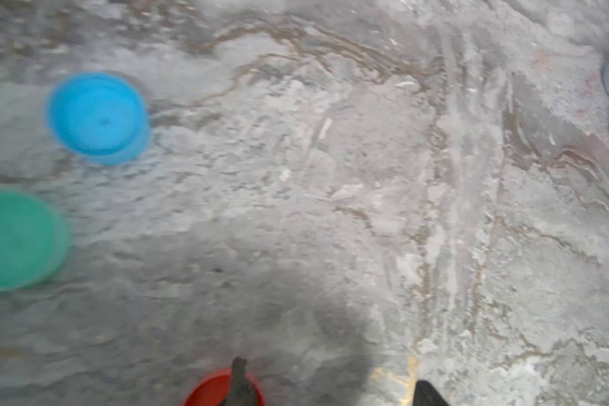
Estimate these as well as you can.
### If the image were rotated 90 degrees clockwise, would the teal round plastic cap located at (4, 238) be above or below the red cap located at (200, 404)?
above

### If you read the image row by row starting at the bottom edge, which of the blue cap located at (96, 112) or the teal round plastic cap located at (4, 238) comes up first?
the teal round plastic cap

### To tap the red cap located at (200, 404) on the edge farthest from the gripper, which edge should the gripper aim for, right or left as seen by the camera?
left

### Which side of the teal round plastic cap located at (4, 238), right or left from the camera's view, is nearer to the blue cap located at (96, 112) for a hand to reach in?
right

### As a diptych made by cutting this image in two, which panel omits the blue cap located at (96, 112), right or left?
right

